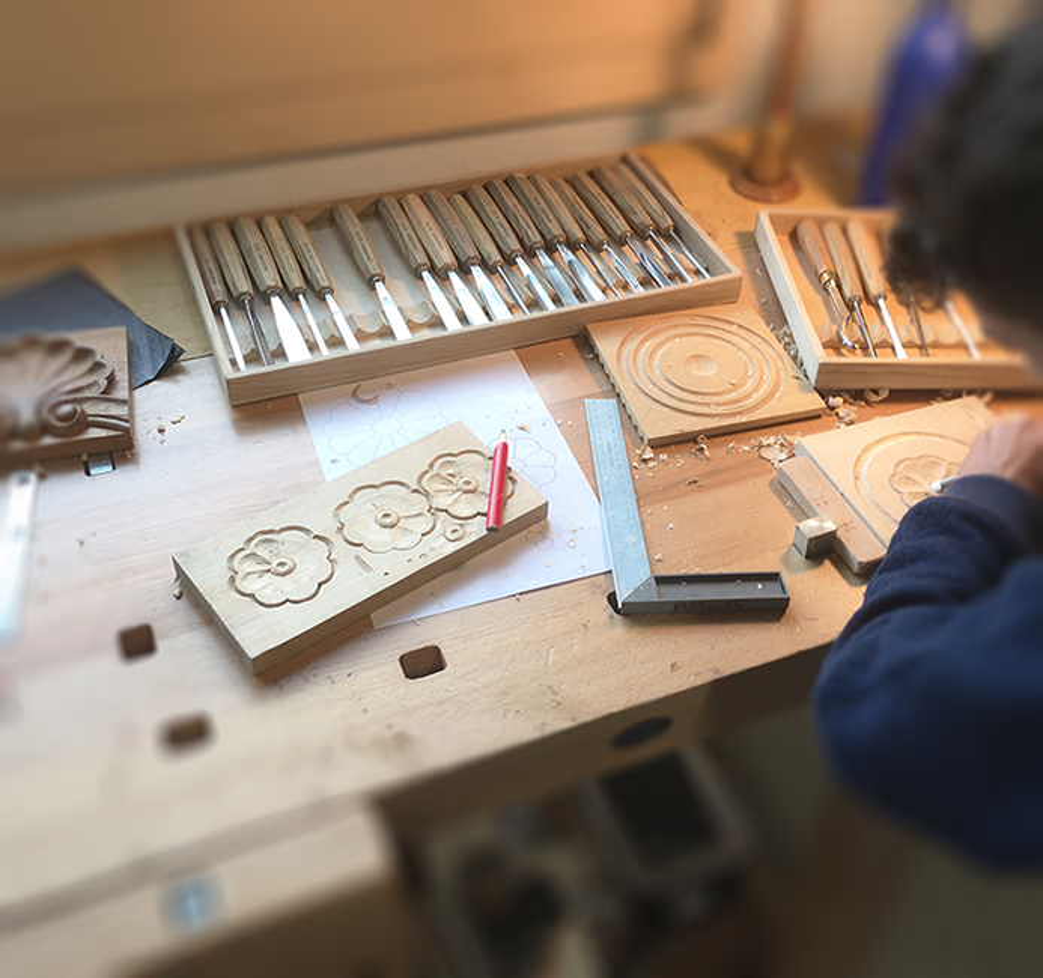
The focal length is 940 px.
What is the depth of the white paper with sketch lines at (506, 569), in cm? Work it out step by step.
Opposite edges: (328, 480), (557, 424)
Real span ≈ 19.3 cm
Span in pixels = √((557 − 328)² + (480 − 424)²) = 236 px
Distance = focal length × real span / span in pixels = 940 × 19.3 / 236 = 76.9 cm
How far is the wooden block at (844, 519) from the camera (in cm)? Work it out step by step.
Opposite edges: (786, 460), (875, 567)
Real span ≈ 10.8 cm
Span in pixels = √((875 − 786)² + (567 − 460)²) = 139 px
Distance = focal length × real span / span in pixels = 940 × 10.8 / 139 = 73.0 cm
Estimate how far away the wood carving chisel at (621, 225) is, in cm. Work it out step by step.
Opposite edges: (576, 173), (662, 287)
Real span ≈ 13.7 cm
Span in pixels = √((662 − 576)² + (287 − 173)²) = 143 px
Distance = focal length × real span / span in pixels = 940 × 13.7 / 143 = 90.1 cm
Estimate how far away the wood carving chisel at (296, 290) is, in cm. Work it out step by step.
Opposite edges: (265, 215), (326, 354)
Real span ≈ 13.0 cm
Span in pixels = √((326 − 265)² + (354 − 215)²) = 152 px
Distance = focal length × real span / span in pixels = 940 × 13.0 / 152 = 80.4 cm
